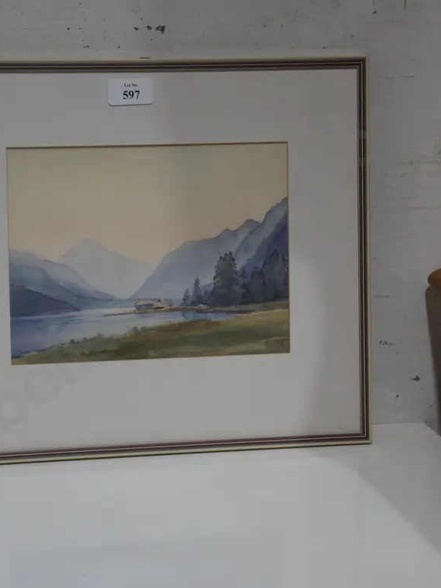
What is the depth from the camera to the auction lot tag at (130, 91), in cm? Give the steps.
Edge pixels: (107, 92), (153, 91)
Physical size across the line of sight ≈ 3.9 cm
Apparent size = √((153 − 107)² + (92 − 91)²) = 46 px
Focal length ≈ 1900 px
Distance = focal length × physical size ÷ apparent size = 1900 × 3.9 ÷ 46 = 161.1 cm
